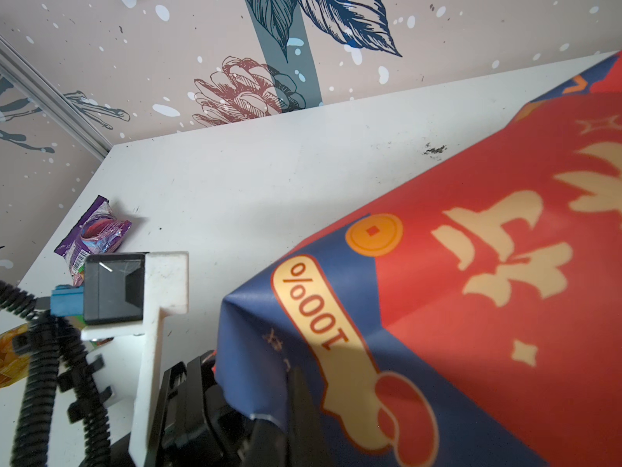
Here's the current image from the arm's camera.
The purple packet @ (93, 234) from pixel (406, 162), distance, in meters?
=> 0.522 m
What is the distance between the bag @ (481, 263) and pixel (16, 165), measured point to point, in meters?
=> 0.859 m
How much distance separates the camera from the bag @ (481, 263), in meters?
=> 0.093 m
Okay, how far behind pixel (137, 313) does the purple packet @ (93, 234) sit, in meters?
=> 0.304 m
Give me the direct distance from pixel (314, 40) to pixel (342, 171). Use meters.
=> 0.217 m
